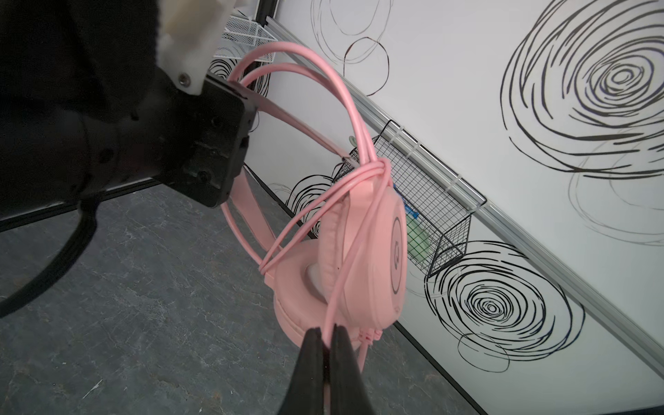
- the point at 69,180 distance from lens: 0.083 metres
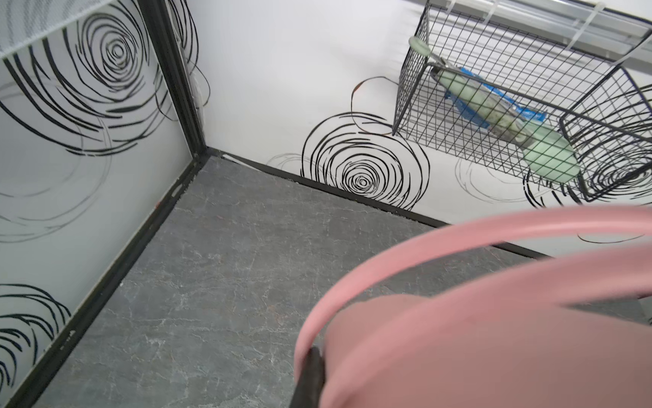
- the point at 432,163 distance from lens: 0.569 metres
